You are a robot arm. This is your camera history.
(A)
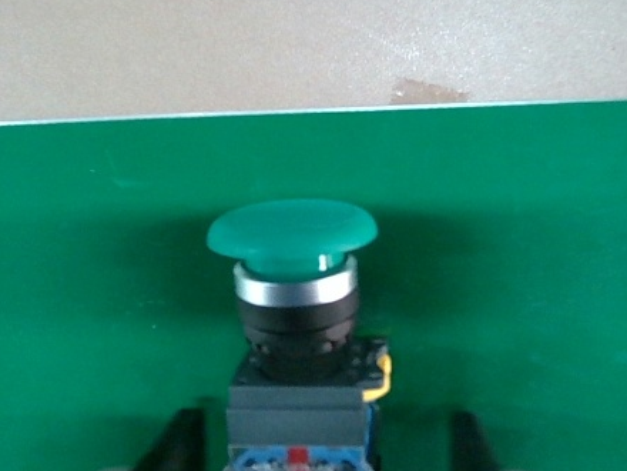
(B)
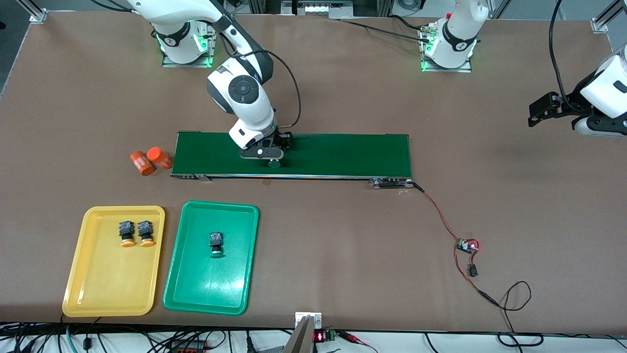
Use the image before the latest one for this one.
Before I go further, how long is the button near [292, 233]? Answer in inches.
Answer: 1.6 in
